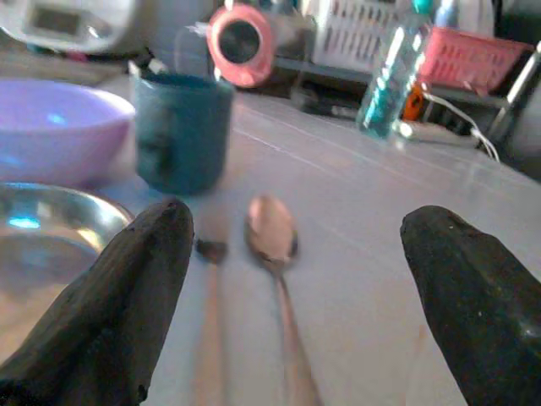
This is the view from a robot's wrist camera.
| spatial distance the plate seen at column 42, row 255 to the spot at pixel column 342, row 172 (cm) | 32.2 |
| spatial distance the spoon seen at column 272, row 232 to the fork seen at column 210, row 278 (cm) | 5.8 |
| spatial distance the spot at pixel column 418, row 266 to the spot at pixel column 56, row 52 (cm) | 84.1 |
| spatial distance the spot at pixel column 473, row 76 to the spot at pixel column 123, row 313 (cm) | 88.3 |
